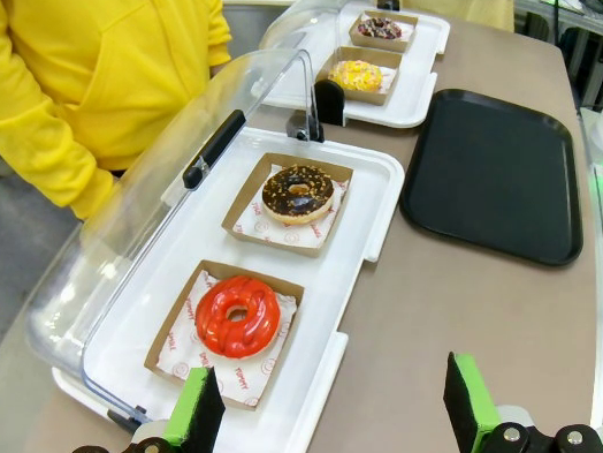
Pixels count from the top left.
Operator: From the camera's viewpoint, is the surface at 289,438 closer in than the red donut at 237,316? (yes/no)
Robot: yes
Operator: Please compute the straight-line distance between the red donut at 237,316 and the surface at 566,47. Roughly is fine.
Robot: 2086mm
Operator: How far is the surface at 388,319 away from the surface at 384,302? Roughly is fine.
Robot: 22mm
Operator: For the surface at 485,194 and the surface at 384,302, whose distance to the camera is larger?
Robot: the surface at 485,194
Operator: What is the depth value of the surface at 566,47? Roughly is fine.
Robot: 1641mm
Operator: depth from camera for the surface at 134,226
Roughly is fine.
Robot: 326mm
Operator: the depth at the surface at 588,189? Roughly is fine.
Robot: 550mm
